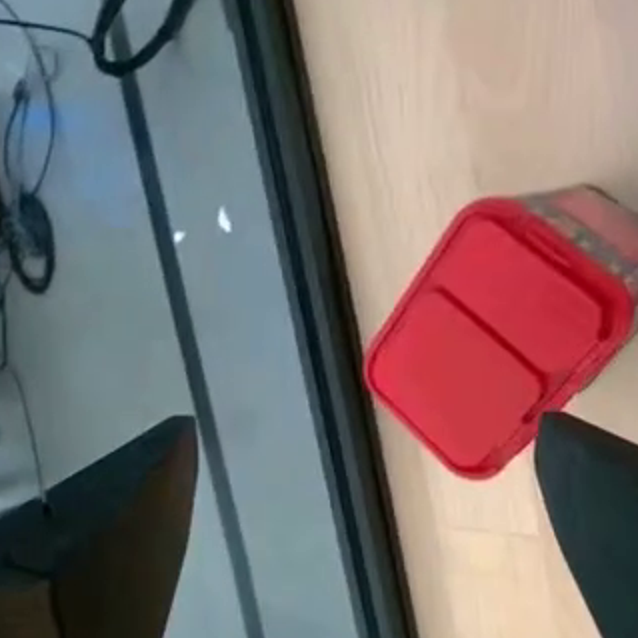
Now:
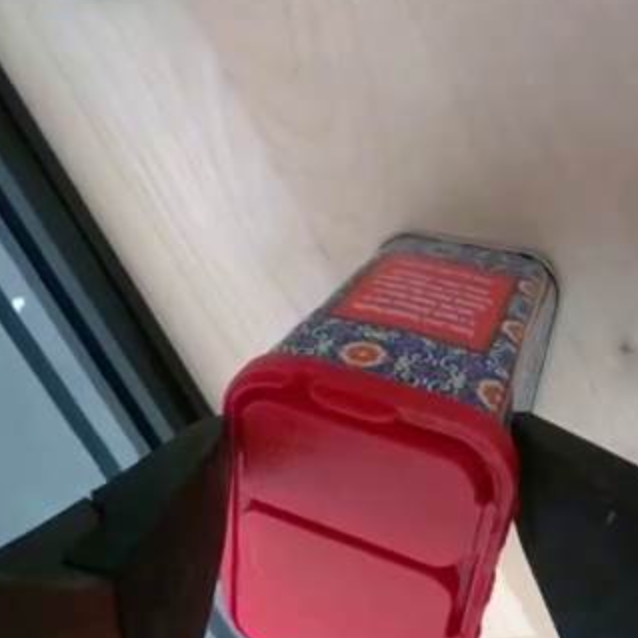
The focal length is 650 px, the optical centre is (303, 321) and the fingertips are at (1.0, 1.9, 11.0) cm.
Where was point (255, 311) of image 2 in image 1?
[411, 214]
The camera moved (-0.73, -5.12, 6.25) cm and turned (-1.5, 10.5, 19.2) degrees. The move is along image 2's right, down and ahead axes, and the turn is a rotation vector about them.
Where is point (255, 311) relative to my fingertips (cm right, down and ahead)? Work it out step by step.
In image 1: (411, 214)
Lens distortion: small
Without the rotation = (411, 214) rotated by (1.5, -10.5, -19.2) degrees = (250, 188)
Shift in y = 188 - 311 = -123 px
Pixels from centre = 188 - 321 = -133 px
Depth = (focal length · move down - pixels from centre · move ahead) / shift = (650 · (-5.12) - (-133) · 6.25) / (-123) = (-3328 - (-831.25)) / (-123) = -2496.75 / (-123) = 20.3 cm
Right of the camera = (x - centre x) · depth / focal length = (255 - 303) · 20.3 / 650 = -1.5 cm
Down from the camera = (y - centre y) · depth / focal length = (311 - 321) · 20.3 / 650 = -0.3 cm
Offset = (right, down, depth) - fingertips = (-1.5, -0.3, 20.3) - (1.0, 1.9, 11.0) = (-2.5, -2.2, 9.3) cm
Between the fingers? no
